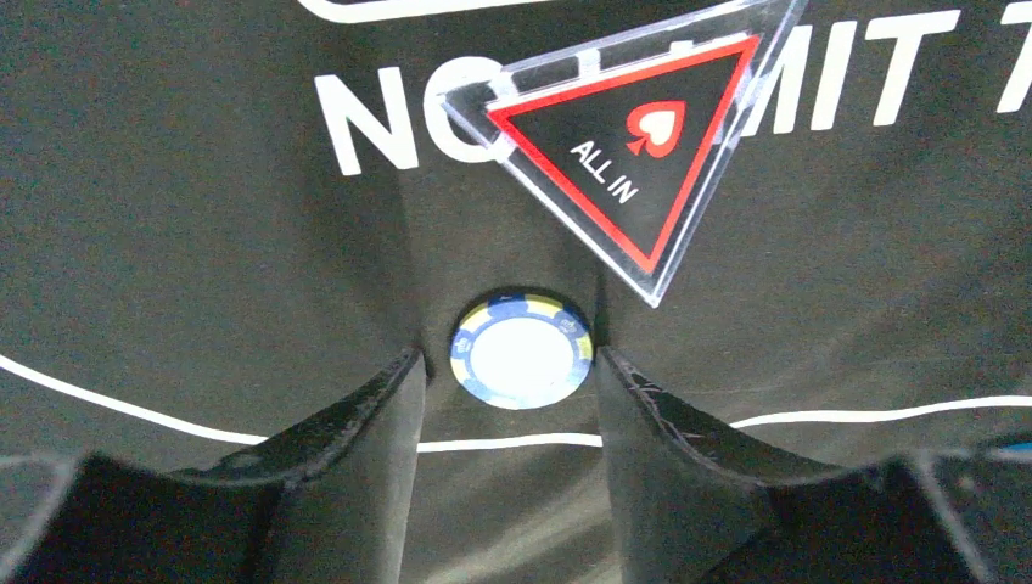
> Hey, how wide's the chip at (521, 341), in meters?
0.039 metres.
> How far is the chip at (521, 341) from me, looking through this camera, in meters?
0.143 metres.
